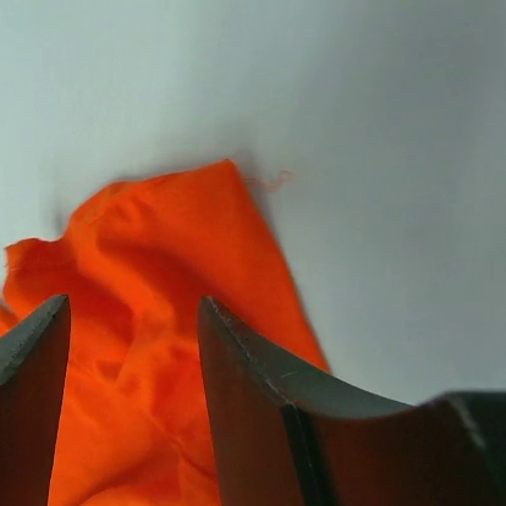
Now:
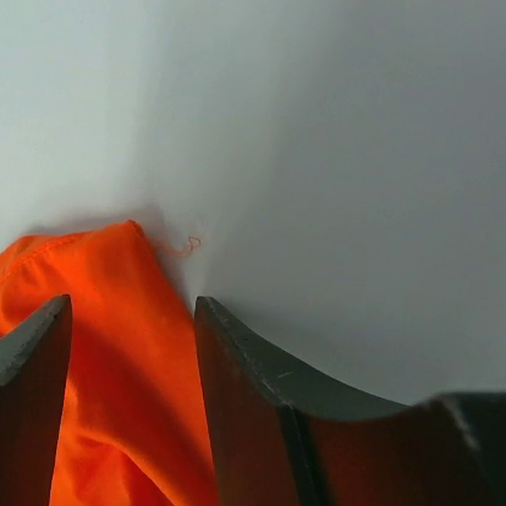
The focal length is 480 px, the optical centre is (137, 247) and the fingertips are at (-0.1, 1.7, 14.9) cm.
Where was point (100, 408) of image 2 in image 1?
[193, 322]
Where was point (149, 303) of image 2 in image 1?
[241, 231]
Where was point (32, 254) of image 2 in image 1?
[127, 194]
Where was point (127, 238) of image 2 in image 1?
[222, 176]
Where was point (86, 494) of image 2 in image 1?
[162, 409]
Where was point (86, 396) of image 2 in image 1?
[180, 311]
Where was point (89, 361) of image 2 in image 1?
[181, 285]
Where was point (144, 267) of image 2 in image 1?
[238, 199]
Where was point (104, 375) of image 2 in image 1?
[194, 297]
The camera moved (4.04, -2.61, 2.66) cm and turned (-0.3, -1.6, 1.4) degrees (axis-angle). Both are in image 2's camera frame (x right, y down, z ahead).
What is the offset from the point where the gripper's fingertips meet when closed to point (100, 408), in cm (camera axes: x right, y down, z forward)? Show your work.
Match in image 1: (193, 322)
Lens distortion: small
Without the rotation = (193, 322) rotated by (0.3, 1.6, -1.4) degrees = (208, 318)
Shift in x = 208 - 100 = 108 px
Pixels from centre = 208 - 137 = 71 px
Depth = (focal length * move right - pixels from centre * move ahead) / shift = (480 * 4.04 - 71 * 2.66) / 108 = (1939.2 - 188.86) / 108 = 1750.34 / 108 = 16.2 cm
Right of the camera = (x - centre x) * depth / focal length = (100 - 137) * 16.2 / 480 = -1.2 cm
Down from the camera = (y - centre y) * depth / focal length = (408 - 247) * 16.2 / 480 = 5.4 cm
From the fingertips = (right, down, depth) - fingertips = (-1.2, 5.4, 16.2) - (-0.1, 1.7, 14.9) = (-1.1, 3.7, 1.3) cm
Would closing now pinch that exact spot? no
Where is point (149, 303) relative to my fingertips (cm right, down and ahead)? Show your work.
Match in image 1: (241, 231)
Lens distortion: small
Without the rotation = (241, 231) rotated by (0.3, 1.6, -1.4) degrees = (255, 226)
Shift in x = 255 - 149 = 106 px
Pixels from centre = 255 - 137 = 118 px
Depth = (focal length * move right - pixels from centre * move ahead) / shift = (480 * 4.04 - 118 * 2.66) / 106 = (1939.2 - 313.88) / 106 = 1625.32 / 106 = 15.3 cm
Right of the camera = (x - centre x) * depth / focal length = (149 - 137) * 15.3 / 480 = 0.4 cm
Down from the camera = (y - centre y) * depth / focal length = (303 - 247) * 15.3 / 480 = 1.8 cm
From the fingertips = (right, down, depth) - fingertips = (0.4, 1.8, 15.3) - (-0.1, 1.7, 14.9) = (0.5, 0.1, 0.4) cm
Would closing now pinch that exact spot? yes
